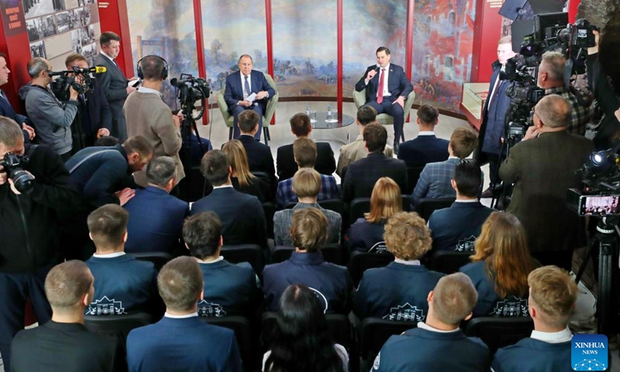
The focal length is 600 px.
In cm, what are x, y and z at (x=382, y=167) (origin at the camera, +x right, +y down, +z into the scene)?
(54, -14, 452)

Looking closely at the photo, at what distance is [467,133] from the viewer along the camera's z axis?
4375 mm

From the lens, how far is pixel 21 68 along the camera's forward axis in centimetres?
562

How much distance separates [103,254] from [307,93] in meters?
8.08

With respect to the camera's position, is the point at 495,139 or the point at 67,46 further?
the point at 67,46

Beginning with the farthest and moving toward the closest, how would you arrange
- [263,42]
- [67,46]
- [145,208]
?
[263,42] > [67,46] > [145,208]

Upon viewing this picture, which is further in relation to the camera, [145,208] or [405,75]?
[405,75]

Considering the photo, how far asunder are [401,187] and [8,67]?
3.66 meters

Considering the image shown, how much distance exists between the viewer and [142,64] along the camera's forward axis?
16.6ft

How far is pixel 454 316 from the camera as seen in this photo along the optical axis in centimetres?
229

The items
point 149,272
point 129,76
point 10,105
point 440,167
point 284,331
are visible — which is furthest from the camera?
point 129,76

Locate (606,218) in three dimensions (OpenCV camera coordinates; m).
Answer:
(1.64, 0.18, 3.36)

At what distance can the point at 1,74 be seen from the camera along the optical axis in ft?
16.5

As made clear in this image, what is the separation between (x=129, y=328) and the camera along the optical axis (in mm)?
2766

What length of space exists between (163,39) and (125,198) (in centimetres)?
611

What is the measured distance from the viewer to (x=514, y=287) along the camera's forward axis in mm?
2918

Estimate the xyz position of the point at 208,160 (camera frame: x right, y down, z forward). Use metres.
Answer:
(-0.65, -0.16, 3.88)

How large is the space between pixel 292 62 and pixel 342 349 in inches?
336

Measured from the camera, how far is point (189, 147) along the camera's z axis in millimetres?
5719

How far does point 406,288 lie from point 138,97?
10.4 ft

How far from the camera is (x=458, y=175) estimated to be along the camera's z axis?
3613 millimetres

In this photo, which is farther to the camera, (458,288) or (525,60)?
(525,60)

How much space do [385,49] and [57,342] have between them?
6462mm
